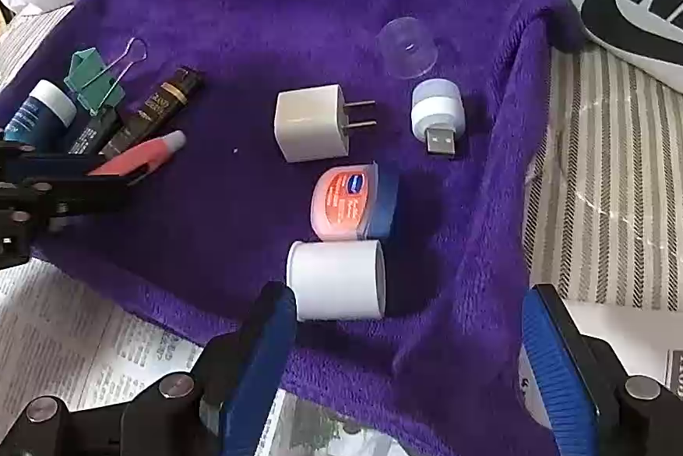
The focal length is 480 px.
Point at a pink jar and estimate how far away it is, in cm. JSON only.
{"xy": [350, 202], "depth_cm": 18.3}
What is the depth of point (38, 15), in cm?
36.8
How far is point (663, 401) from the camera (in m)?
0.069
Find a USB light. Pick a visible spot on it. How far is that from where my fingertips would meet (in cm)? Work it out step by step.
Where the fingertips would meet: pixel (413, 302), depth ≈ 12.9 cm
USB light: pixel (435, 112), depth ≈ 20.2 cm
Ahead = object depth − fingertip depth = 20.2 − 12.9 = 7.3 cm
Right of the fingertips ≈ 1.0 cm
Down from the fingertips ≈ -6.1 cm
Straight-line distance = √(ahead² + right² + down²) = √(7.3² + 1.0² + (-6.1)²) = 9.6 cm
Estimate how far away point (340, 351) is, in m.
0.170
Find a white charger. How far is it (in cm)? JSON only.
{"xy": [311, 124], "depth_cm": 20.0}
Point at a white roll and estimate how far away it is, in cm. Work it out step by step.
Position in the image: (338, 280)
Opposite edges: (335, 241), (337, 321)
Size in the image = √((337 − 335)² + (321 − 241)²) = 80 px
True size ≈ 2.8 cm
Distance = focal length × true size ÷ size in the image = 480 × 2.8 ÷ 80 = 16.8 cm
